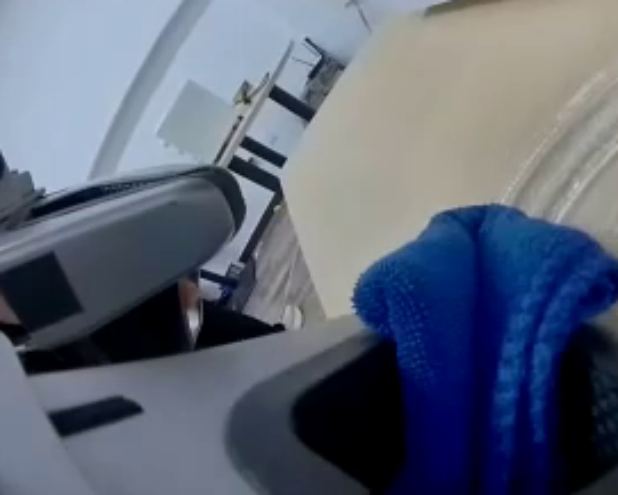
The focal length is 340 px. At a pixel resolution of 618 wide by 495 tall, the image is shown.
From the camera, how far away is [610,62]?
0.091m

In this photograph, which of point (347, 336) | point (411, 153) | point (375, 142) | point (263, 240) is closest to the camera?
point (347, 336)

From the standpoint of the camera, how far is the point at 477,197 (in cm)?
14.9

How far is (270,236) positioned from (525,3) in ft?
10.245

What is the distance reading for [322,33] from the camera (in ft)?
8.031

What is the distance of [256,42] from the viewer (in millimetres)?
2472

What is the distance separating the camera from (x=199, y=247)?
112mm

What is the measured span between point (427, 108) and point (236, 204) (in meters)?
0.162

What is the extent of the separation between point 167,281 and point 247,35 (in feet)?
9.316

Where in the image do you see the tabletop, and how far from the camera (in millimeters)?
(448,138), 184 millimeters

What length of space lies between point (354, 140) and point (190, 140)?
4.596ft

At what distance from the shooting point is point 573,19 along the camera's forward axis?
113 mm

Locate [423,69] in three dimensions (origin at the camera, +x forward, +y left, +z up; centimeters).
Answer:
(24.3, -8.3, 14.1)

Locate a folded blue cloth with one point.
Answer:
(482,309)

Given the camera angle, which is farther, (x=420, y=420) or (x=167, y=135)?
(x=167, y=135)

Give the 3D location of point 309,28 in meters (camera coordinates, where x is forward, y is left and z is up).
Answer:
(2.429, 0.121, 1.632)

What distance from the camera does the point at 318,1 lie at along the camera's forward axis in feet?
7.615

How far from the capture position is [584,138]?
96 mm

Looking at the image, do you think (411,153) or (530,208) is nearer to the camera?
(530,208)
